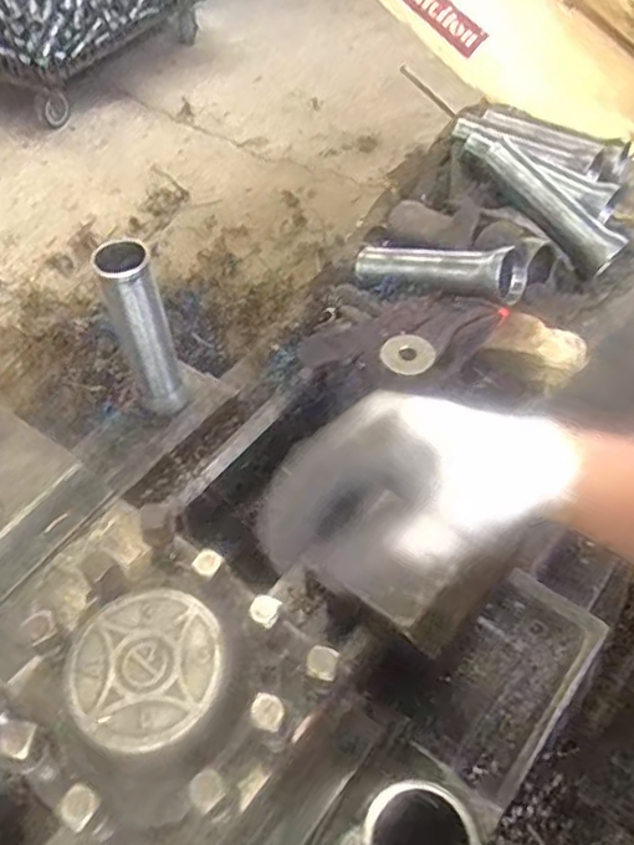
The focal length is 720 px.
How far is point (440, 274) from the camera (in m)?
0.774
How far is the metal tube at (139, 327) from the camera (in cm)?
70.9
